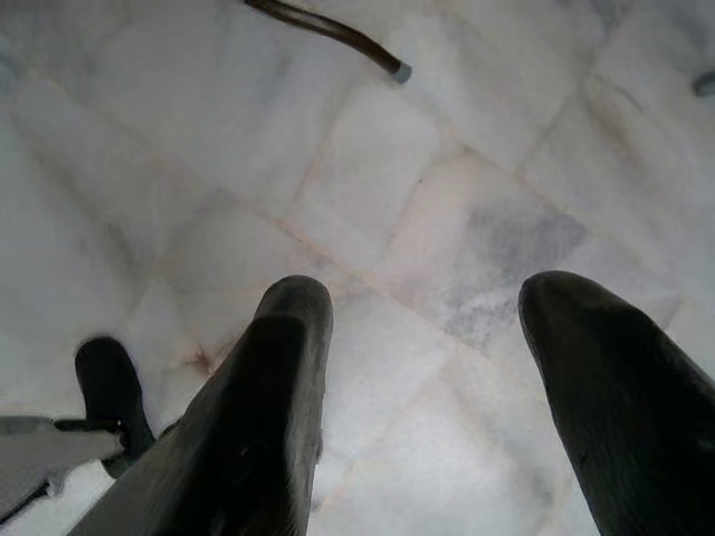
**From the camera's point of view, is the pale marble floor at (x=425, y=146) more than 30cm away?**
yes

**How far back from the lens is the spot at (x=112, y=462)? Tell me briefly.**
About 61.1cm.

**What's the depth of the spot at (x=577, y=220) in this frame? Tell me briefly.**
Approximately 70.2cm.

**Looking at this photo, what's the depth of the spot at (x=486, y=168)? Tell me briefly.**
69.8cm.

